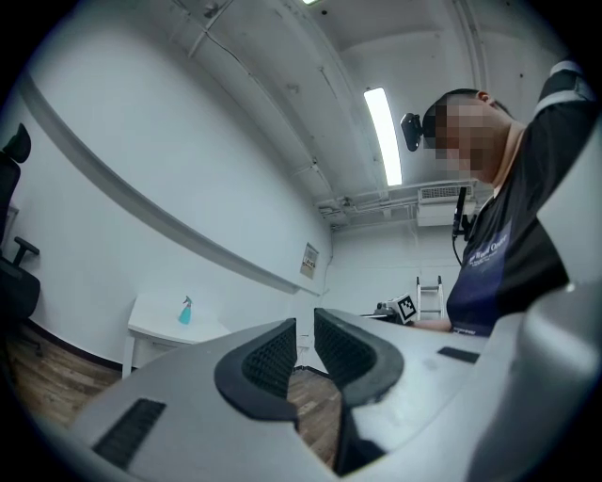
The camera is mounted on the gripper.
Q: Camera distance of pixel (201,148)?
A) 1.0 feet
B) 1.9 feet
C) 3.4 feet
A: C
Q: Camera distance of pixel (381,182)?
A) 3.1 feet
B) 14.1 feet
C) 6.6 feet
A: C
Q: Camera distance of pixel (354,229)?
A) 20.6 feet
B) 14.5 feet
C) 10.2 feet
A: C
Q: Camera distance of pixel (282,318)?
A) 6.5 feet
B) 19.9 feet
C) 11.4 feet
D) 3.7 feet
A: A
